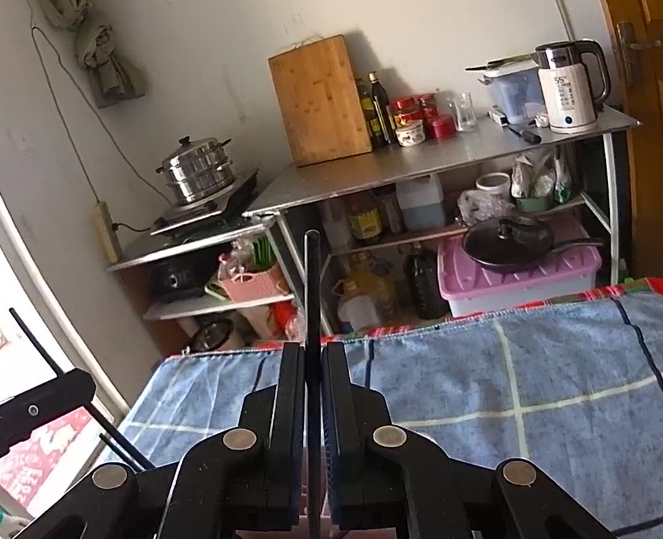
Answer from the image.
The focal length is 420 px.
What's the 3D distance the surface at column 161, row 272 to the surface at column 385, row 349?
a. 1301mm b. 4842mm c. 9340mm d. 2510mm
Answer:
a
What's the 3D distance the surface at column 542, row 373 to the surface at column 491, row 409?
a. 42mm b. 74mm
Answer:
b
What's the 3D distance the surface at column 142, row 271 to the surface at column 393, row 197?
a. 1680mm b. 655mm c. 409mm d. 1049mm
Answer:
d
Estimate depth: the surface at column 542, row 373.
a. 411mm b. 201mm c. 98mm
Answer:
a
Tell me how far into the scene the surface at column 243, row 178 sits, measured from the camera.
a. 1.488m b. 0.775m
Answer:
a
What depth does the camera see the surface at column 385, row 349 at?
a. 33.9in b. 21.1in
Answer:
b
